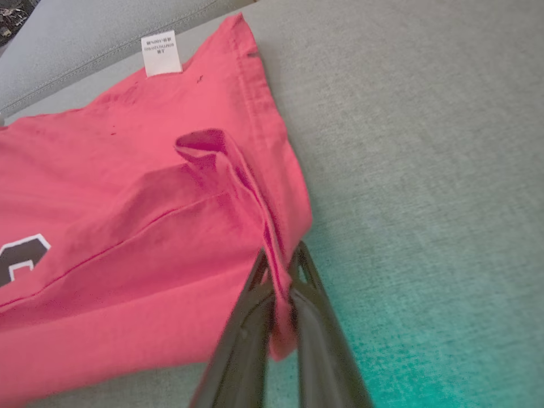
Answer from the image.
The point at x=513, y=34 has a depth from the camera of 159 mm.
The point at x=65, y=76 has a depth from the camera of 467 mm.
The point at x=383, y=133 has a depth from the camera of 142 mm.
The point at x=372, y=116 has a depth from the camera of 150 mm.
